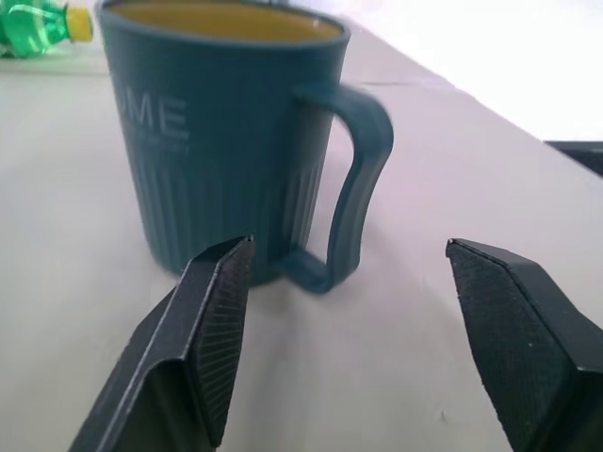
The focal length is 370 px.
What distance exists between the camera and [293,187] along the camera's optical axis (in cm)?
13.2

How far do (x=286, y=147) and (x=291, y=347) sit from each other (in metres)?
0.070

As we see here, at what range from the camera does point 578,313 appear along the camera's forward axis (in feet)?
0.205

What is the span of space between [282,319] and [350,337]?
0.027m

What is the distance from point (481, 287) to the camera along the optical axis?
0.269 ft

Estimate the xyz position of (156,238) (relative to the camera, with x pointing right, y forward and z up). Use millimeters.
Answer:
(-56, 148, -5)

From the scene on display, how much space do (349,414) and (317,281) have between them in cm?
4.6

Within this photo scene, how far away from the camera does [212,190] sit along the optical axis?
121 millimetres

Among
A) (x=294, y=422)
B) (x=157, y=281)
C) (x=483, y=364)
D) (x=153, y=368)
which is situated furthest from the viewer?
(x=157, y=281)

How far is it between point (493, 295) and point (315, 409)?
6.7 cm

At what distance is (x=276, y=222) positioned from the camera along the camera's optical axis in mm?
136

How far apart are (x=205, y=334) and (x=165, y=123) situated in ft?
0.233

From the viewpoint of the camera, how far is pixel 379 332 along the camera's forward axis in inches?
5.47

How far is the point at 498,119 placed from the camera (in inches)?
14.46

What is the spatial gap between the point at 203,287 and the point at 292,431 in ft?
0.219

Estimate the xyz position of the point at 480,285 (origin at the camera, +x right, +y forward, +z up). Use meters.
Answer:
(0.041, 0.083, -0.014)

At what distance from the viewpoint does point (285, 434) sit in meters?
0.108

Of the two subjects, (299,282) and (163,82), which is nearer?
(163,82)

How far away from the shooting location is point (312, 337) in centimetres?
13.6

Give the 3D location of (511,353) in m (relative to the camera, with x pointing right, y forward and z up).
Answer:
(0.040, 0.069, -0.024)

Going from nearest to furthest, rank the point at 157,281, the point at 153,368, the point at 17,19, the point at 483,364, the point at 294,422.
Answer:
the point at 153,368 → the point at 483,364 → the point at 294,422 → the point at 157,281 → the point at 17,19

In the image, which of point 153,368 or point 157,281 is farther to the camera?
point 157,281
